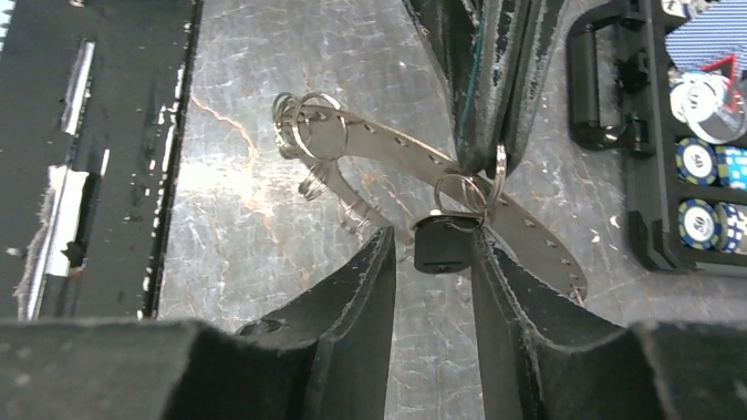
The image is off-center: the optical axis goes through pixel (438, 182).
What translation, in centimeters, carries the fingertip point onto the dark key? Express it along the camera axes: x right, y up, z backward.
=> (0.3, 0.2, 0.6)
